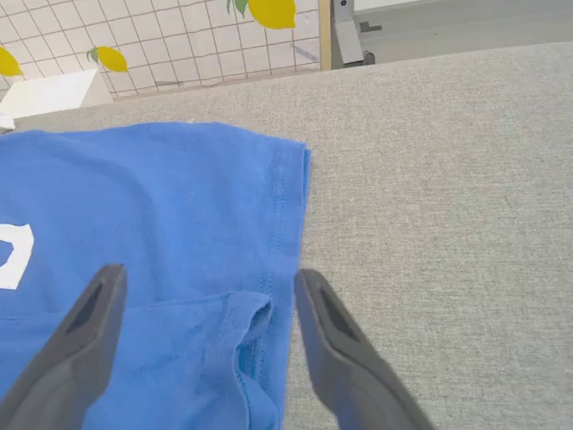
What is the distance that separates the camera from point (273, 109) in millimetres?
344

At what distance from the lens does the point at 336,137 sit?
12.05 inches

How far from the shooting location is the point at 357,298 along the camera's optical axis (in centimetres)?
22.0

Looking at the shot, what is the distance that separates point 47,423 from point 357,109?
30.4 cm

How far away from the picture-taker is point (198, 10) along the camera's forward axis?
80.4cm

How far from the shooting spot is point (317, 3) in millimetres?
810

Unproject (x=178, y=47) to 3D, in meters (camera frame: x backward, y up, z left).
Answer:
(-0.858, 0.341, 0.218)

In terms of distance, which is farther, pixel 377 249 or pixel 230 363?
pixel 377 249

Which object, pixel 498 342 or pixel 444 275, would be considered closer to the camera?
pixel 498 342

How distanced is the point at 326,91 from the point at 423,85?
69mm

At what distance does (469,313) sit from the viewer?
21.2 cm

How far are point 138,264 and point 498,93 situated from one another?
0.877 feet

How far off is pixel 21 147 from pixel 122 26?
589mm

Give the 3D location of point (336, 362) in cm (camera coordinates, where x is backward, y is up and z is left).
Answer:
(-8.3, -2.8, -0.9)

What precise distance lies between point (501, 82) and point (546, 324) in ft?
0.637

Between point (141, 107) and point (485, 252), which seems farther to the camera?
point (141, 107)

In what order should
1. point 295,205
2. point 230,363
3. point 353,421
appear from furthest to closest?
point 295,205
point 230,363
point 353,421

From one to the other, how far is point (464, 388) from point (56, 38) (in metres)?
0.944

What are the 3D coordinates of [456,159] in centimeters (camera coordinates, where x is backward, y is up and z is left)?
(-28.1, 3.3, -9.9)

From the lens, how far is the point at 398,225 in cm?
24.8

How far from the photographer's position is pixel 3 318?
0.721 ft

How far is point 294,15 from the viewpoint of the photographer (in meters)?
0.823

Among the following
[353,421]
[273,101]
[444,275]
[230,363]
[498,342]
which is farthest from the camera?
[273,101]
